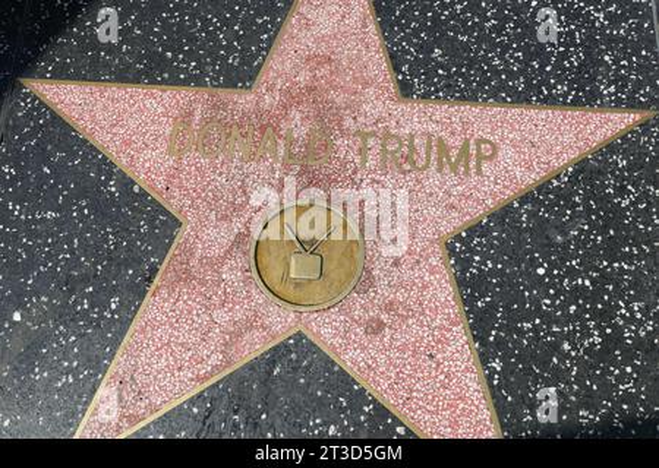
Ignore everything else; how wide is the brass inlaid letter located at (x=176, y=135)?
A: 8 millimeters B: 32 millimeters C: 16 millimeters
Answer: B
Give your best guess for how wide the bronze medallion located at (x=308, y=256) is.
A: 144 millimeters B: 245 millimeters
Answer: A
What distance separates the bronze medallion located at (x=308, y=256) from the brass inlaid letter located at (x=176, y=135)?
A: 239 millimeters B: 82 millimeters C: 140 millimeters D: 410 millimeters
Answer: A
longest dimension the brass inlaid letter located at (x=176, y=135)
A: 33 millimeters B: 52 millimeters
Answer: B
